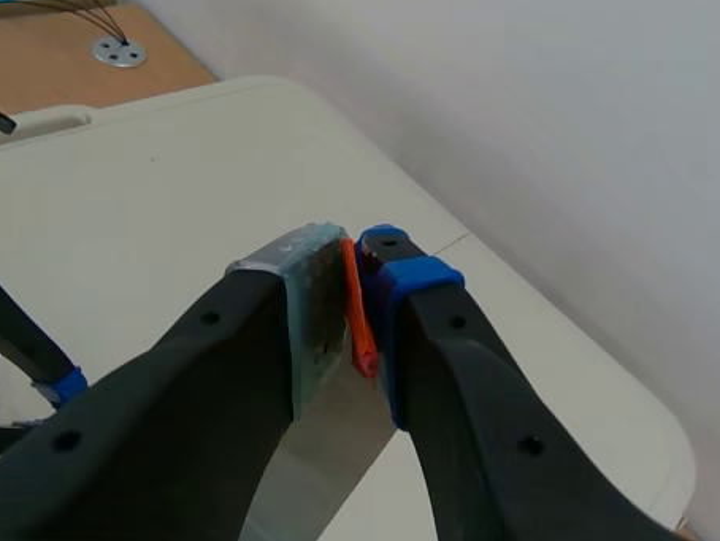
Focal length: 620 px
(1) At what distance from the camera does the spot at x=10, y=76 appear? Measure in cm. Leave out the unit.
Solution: 85.5
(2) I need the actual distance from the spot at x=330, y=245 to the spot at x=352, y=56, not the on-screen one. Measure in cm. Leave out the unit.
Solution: 70.6
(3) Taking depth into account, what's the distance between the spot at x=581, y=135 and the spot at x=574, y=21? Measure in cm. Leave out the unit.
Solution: 11.3
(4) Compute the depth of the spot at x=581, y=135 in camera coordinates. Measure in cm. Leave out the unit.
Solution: 61.6
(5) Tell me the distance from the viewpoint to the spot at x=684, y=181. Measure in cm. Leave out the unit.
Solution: 56.4
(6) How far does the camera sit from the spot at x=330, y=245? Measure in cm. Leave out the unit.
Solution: 12.0
